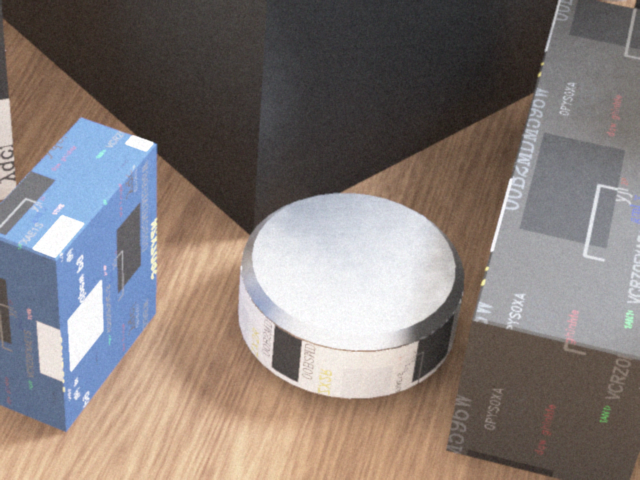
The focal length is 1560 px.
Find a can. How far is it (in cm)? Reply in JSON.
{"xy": [350, 296], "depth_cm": 57.4}
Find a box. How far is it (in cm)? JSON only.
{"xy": [75, 270], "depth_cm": 52.1}
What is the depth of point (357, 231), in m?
0.60
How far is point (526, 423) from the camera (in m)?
0.55
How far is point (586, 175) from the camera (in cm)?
58.0
